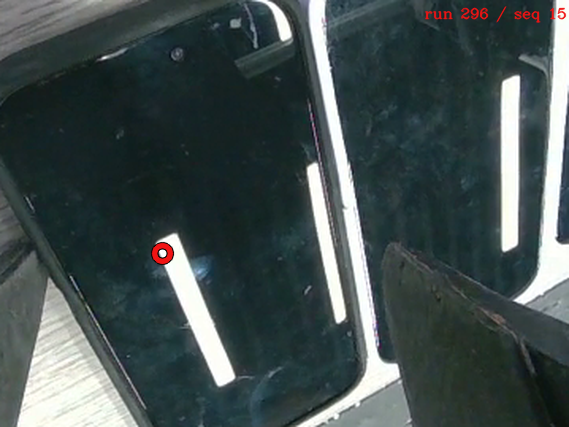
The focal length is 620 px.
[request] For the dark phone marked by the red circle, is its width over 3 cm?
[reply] yes
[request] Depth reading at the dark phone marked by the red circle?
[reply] That's 15.4 cm.
